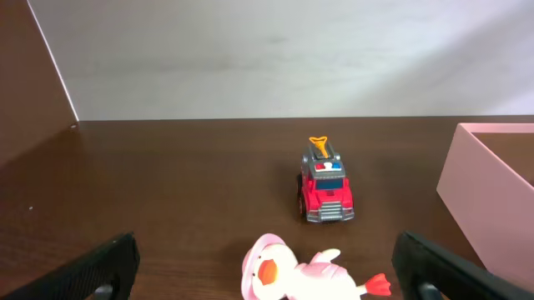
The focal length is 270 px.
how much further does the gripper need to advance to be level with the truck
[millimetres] About 205 millimeters.
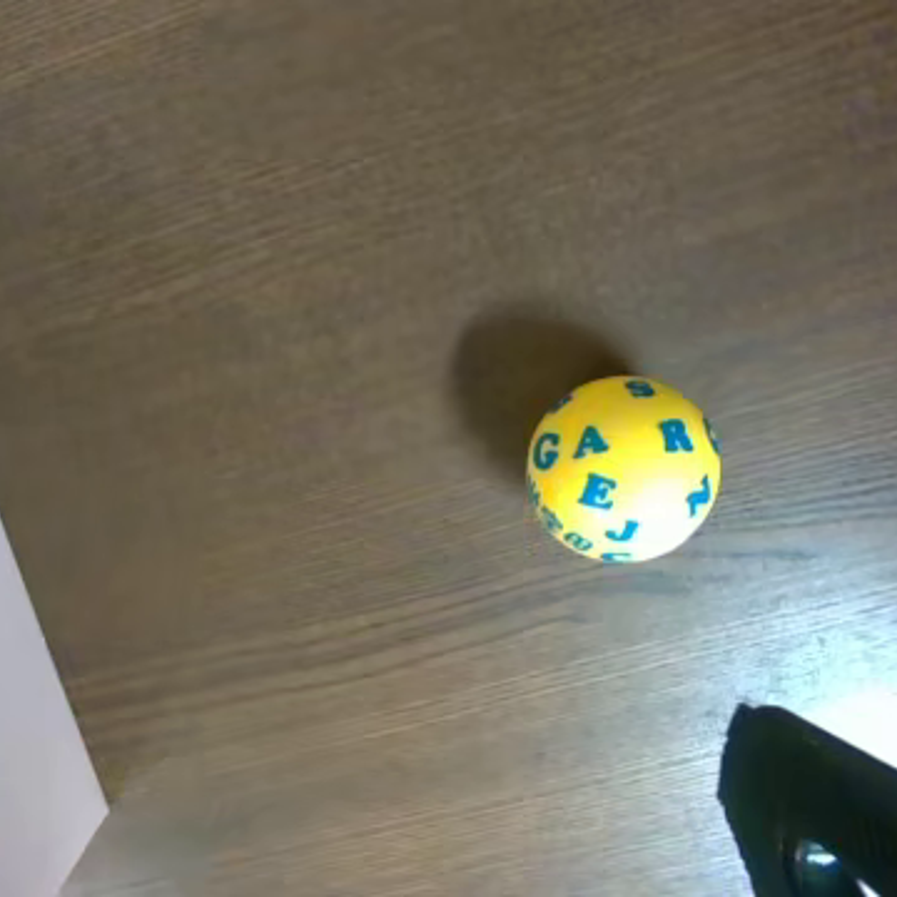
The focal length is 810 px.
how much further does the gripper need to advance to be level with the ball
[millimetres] About 164 millimeters.
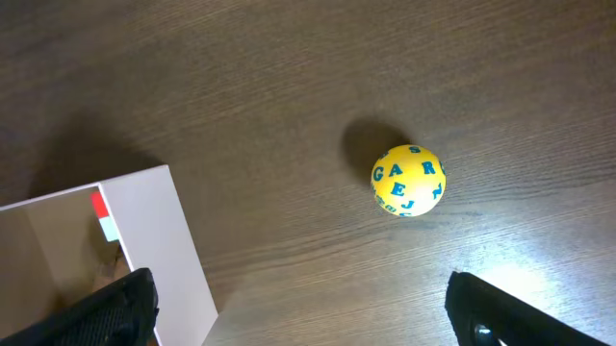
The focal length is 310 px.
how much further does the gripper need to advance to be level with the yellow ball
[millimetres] About 164 millimeters.
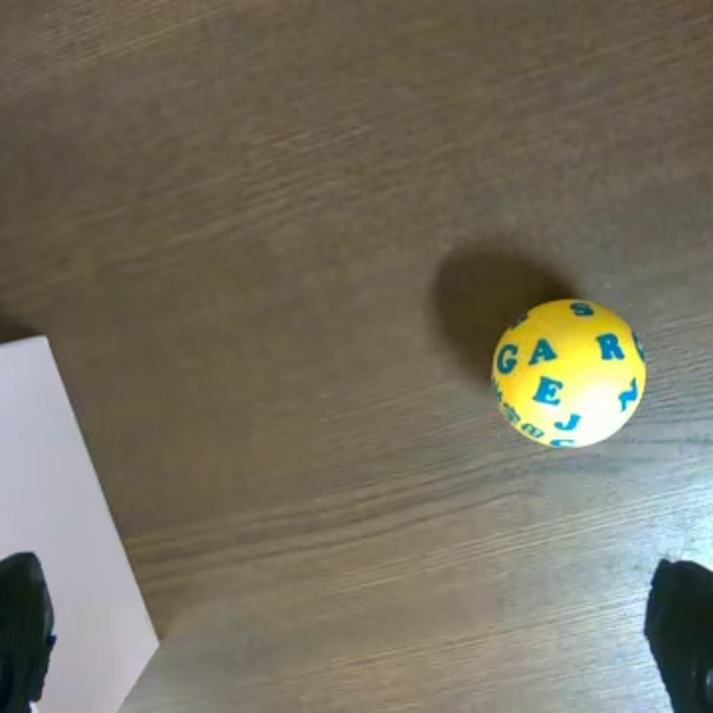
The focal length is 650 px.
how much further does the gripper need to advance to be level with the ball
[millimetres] About 162 millimeters.
